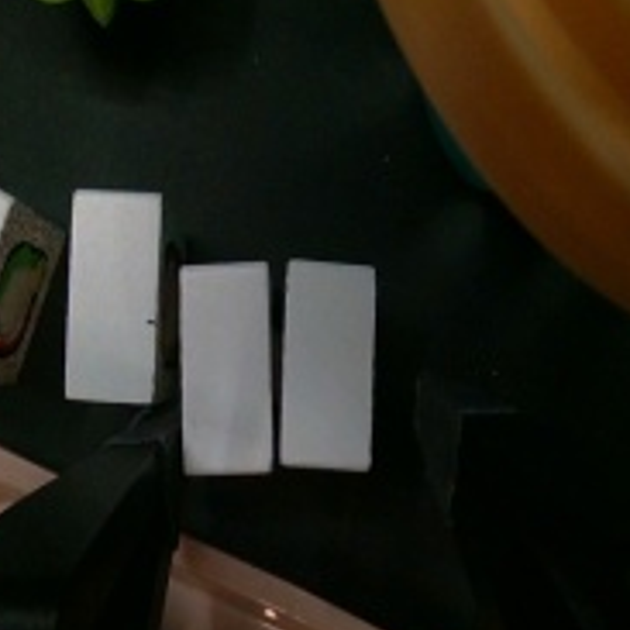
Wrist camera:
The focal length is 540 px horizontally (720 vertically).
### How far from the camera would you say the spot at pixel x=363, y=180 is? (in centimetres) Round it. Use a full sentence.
The estimated depth of the spot at pixel x=363, y=180 from the camera is 18 centimetres.

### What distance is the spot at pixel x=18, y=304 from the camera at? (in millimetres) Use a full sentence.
Looking through the camera, the spot at pixel x=18, y=304 is about 157 millimetres away.

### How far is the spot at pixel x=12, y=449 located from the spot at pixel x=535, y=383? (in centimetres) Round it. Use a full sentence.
As the crow flies, the spot at pixel x=12, y=449 to the spot at pixel x=535, y=383 is 17 centimetres.

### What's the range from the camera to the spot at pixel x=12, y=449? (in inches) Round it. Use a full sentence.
Measured from the camera, the spot at pixel x=12, y=449 is 7 inches away.

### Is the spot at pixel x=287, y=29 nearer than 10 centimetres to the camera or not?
no

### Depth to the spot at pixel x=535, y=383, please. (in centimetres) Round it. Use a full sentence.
Along the camera's viewing axis, the spot at pixel x=535, y=383 is 18 centimetres out.

